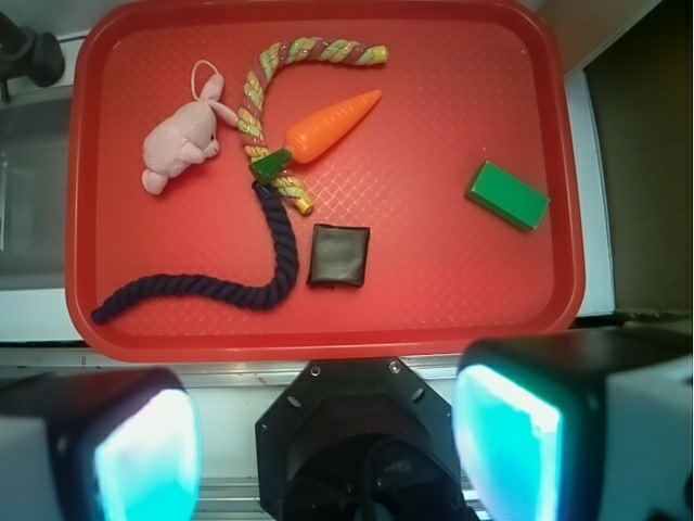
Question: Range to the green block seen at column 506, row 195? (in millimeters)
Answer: 299 mm

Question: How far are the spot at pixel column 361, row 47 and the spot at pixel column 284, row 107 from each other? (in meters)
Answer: 0.085 m

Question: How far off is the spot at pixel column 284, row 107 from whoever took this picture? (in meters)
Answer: 0.312 m

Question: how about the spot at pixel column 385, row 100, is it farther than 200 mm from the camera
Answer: yes

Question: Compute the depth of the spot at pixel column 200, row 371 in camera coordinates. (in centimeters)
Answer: 30.4 cm

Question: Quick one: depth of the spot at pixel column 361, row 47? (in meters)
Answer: 0.302 m

